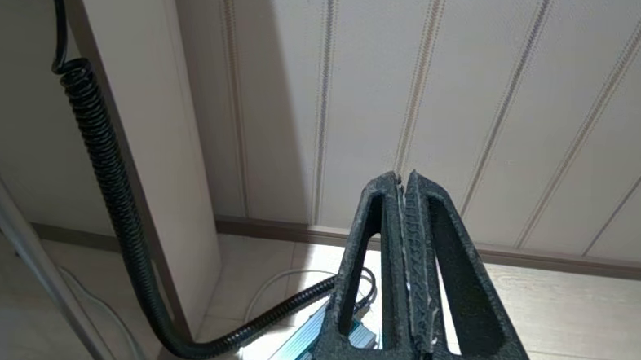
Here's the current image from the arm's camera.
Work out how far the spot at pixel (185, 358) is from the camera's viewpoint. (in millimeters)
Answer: 789 millimeters
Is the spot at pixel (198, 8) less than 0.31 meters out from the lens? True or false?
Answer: False
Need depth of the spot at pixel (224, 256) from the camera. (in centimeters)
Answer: 92.0 centimeters
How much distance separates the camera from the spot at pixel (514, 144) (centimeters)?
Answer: 66.8 centimeters
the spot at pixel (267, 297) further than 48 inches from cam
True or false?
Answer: False
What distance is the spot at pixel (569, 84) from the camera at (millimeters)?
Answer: 588 millimeters
